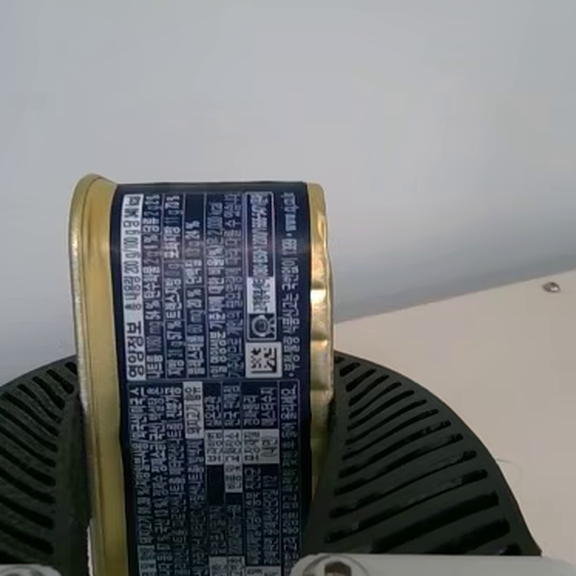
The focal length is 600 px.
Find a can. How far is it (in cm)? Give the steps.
Location: (203, 283)
Edges: (81, 396), (332, 380)
Span in pixels = sqrt((332 - 81)**2 + (396 - 380)**2) = 252 px
Real span ~ 4.7 cm
Distance from the camera = focal length * real span / span in pixels = 600 * 4.7 / 252 = 11.2 cm
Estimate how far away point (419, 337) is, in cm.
52.1
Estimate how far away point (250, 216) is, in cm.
10.9
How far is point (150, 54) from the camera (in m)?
0.43
